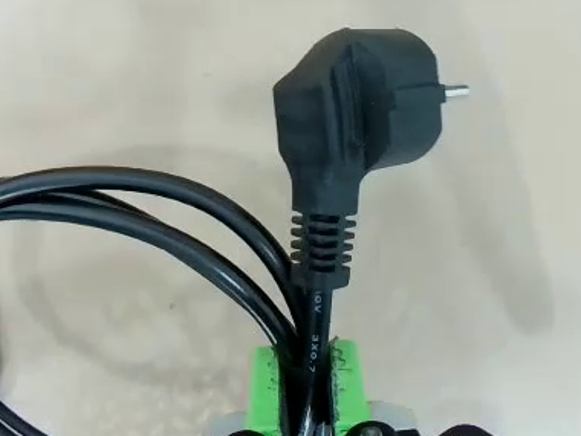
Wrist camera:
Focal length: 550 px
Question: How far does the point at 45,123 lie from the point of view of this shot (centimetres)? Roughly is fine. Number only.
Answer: 25

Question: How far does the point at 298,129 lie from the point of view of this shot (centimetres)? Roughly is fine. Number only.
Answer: 13

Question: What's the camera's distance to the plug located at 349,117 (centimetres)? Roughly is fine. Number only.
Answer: 13

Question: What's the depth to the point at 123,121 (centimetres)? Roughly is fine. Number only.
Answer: 25

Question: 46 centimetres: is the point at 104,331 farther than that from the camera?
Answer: No.

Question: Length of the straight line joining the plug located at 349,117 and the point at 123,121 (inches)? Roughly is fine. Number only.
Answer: 6

